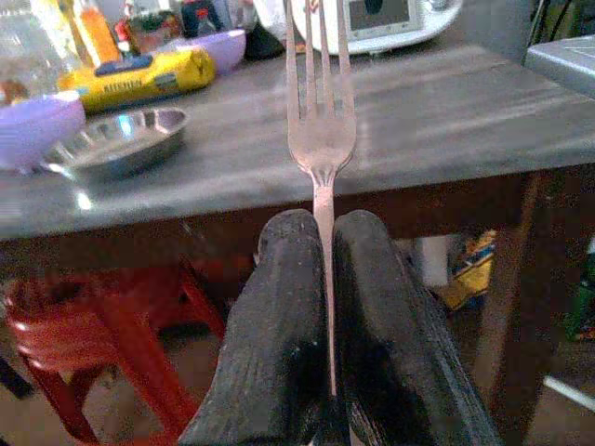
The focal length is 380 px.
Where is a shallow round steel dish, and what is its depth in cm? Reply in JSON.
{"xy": [116, 146], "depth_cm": 44.2}
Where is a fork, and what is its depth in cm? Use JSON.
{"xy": [321, 135], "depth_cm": 12.7}
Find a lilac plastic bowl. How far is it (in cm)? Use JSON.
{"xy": [35, 123], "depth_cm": 41.0}
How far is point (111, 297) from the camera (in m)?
0.644
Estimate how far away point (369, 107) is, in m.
0.405
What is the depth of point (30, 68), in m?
0.899
